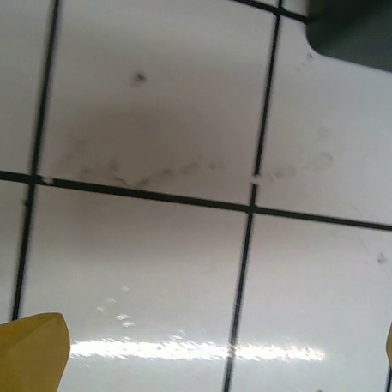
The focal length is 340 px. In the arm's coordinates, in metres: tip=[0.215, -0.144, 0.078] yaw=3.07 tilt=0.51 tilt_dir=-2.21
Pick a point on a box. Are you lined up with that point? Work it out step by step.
Box: at (379, 35)
Spot straight below the gripper: (183, 274)
Gap right in the image ~ 0.081 m
Gap up in the image ~ 0.109 m
Image right, in the arm's axes = (cos(yaw), sin(yaw)) = (cos(3.07), sin(3.07)) = (-0.997, 0.072)
Image up, in the arm's axes = (-sin(yaw), cos(yaw)) = (-0.072, -0.997)
Move = gap right * image right + gap up * image up = 0.081 * (-0.997, 0.072) + 0.109 * (-0.072, -0.997) = (-0.089, -0.103) m
New position = tip + move = (0.215, -0.144) + (-0.089, -0.103) = (0.126, -0.247) m
Length of the move = sqrt((-0.089)**2 + (-0.103)**2) = 0.136 m
Lined up (within 0.02 m)? 0.136 >= 0.02, so no
